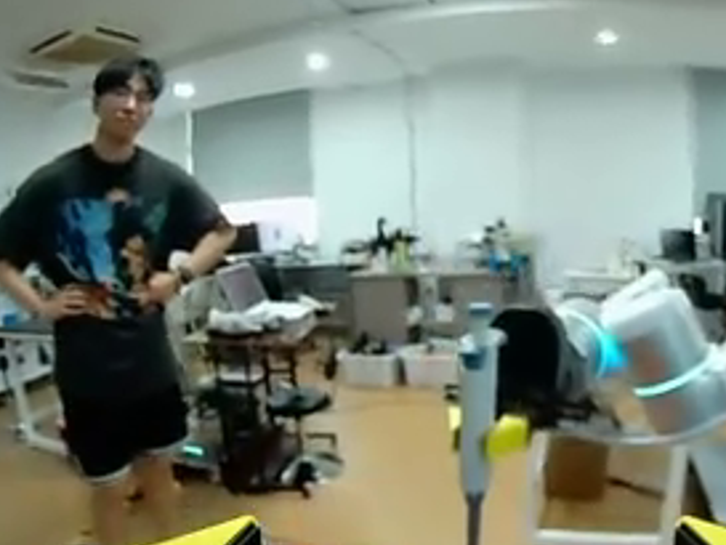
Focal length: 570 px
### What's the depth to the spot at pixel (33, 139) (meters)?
Estimated at 4.43 m.

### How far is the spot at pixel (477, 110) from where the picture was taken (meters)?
It's 5.00 m away.

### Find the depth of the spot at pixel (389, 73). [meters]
It's about 5.15 m away.

